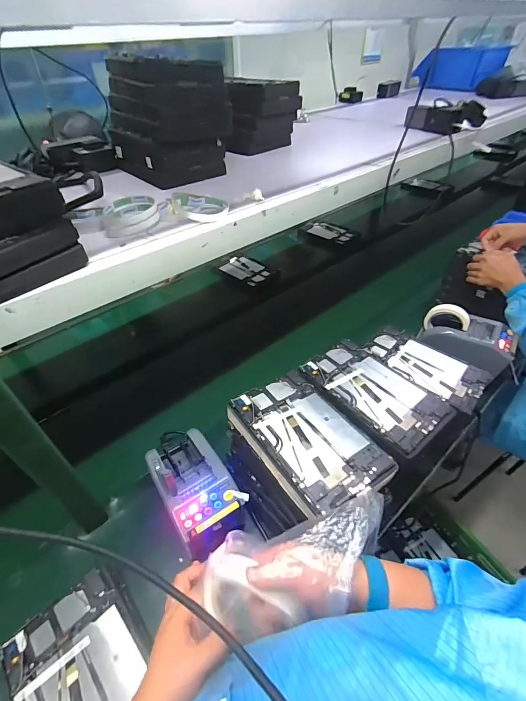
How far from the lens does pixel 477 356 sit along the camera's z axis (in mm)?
826

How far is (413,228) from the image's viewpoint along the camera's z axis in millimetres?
1749

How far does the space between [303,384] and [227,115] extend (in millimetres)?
547

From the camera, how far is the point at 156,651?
32.2 centimetres

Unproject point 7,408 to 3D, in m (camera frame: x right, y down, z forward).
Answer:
(-0.300, 0.068, 0.372)

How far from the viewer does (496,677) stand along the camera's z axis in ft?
0.589

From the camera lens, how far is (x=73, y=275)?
0.403 m

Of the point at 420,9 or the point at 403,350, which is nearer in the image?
the point at 403,350

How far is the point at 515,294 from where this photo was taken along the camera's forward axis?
0.869 metres

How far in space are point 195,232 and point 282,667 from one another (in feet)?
1.620

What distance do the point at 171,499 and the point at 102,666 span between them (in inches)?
8.56

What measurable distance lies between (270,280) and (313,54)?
89.7 cm

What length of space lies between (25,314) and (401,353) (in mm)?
702

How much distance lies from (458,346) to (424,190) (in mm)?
1696

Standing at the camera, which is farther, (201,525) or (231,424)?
(231,424)

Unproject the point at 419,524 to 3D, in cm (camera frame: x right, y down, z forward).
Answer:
(51.9, 58.6, 113.2)

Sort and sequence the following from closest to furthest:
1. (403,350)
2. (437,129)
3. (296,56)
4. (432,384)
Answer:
1. (432,384)
2. (403,350)
3. (437,129)
4. (296,56)

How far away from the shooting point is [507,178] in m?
1.986

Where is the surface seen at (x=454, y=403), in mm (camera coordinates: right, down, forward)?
(363, 102, 652)

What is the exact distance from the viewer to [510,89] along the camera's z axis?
1.260 m

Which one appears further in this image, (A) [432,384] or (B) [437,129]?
(B) [437,129]

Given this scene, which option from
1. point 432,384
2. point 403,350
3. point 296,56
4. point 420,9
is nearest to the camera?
point 432,384

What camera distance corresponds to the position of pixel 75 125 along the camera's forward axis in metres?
1.049
